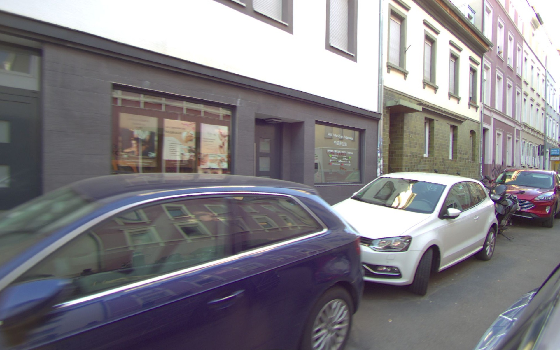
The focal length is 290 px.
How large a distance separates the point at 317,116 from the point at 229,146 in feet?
8.54

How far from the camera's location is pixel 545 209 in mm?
8201

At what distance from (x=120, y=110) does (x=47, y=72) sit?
107 centimetres

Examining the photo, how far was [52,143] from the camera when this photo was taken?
13.2 ft

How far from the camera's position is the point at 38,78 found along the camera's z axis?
13.7 ft

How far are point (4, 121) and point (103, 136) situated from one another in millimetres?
1178

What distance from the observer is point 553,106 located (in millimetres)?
30875

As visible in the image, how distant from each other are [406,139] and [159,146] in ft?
28.7

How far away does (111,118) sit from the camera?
458 centimetres

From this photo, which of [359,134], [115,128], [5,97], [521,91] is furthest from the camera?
[521,91]

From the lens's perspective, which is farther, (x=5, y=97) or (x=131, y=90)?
(x=131, y=90)

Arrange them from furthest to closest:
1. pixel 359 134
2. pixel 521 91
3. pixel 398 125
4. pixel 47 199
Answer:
1. pixel 521 91
2. pixel 398 125
3. pixel 359 134
4. pixel 47 199

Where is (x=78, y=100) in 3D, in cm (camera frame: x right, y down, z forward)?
(-287, -99, 420)

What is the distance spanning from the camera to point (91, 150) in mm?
4309

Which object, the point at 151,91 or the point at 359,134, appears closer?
the point at 151,91

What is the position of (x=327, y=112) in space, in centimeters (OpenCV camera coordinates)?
(138, -153, 778)

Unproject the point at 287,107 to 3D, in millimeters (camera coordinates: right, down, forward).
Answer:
(261, -1461, 6820)

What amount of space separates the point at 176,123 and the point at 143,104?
0.63 meters

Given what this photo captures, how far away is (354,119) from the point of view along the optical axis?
28.0 feet

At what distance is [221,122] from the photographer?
609 centimetres

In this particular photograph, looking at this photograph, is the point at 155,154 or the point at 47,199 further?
the point at 155,154

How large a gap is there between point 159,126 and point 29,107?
5.93 ft

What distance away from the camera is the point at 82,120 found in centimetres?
426
